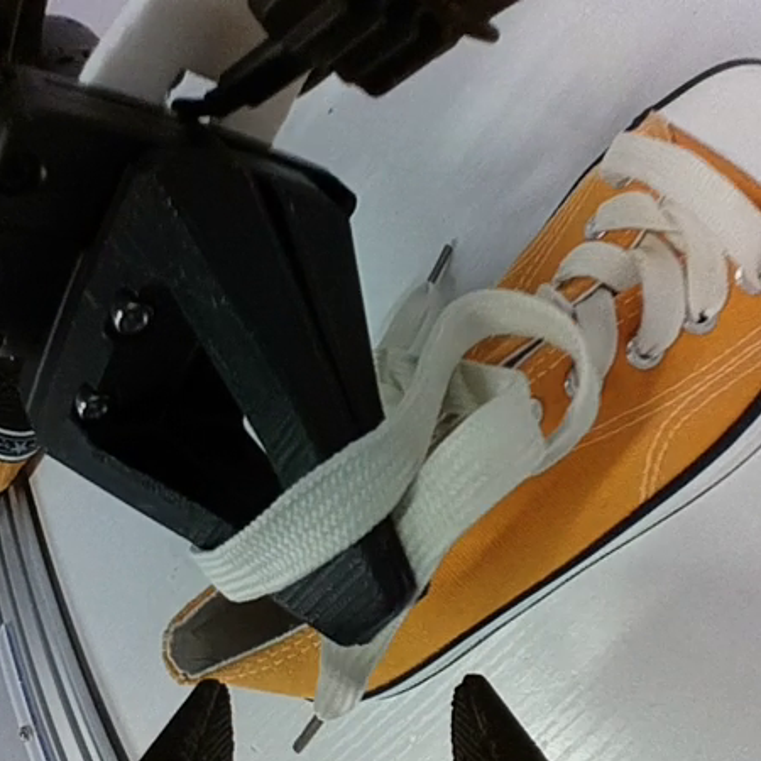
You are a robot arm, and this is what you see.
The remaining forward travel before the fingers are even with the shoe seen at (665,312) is 5.2 cm.
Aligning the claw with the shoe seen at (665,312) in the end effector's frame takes 7.0 cm right and 5.5 cm up.
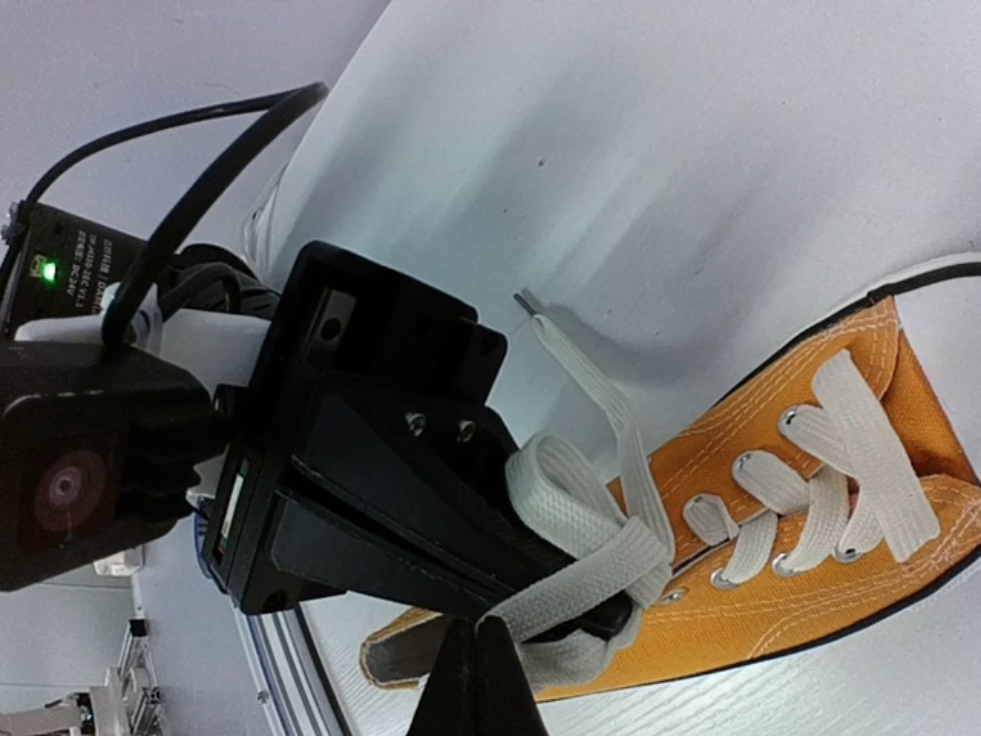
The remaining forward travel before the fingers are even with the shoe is 1.7 cm.
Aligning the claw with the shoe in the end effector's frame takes 7.7 cm right and 1.3 cm up.
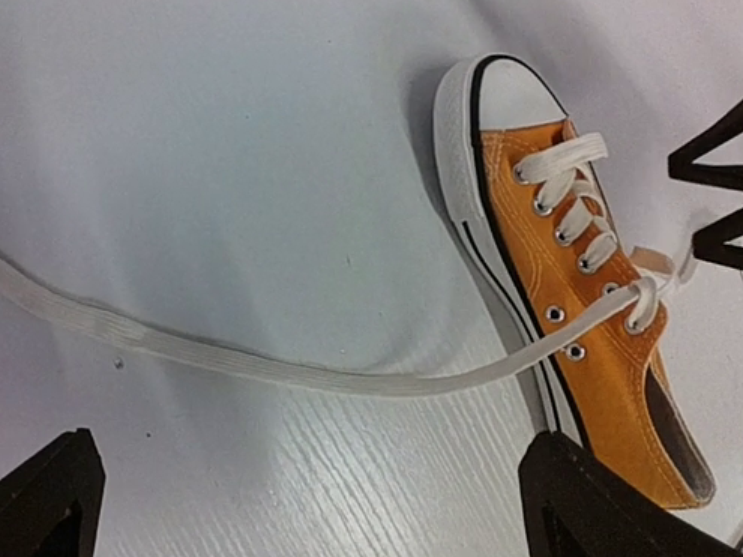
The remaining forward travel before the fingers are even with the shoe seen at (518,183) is 13.5 cm.
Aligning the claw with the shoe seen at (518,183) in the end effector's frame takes 8.8 cm right and 0.4 cm up.
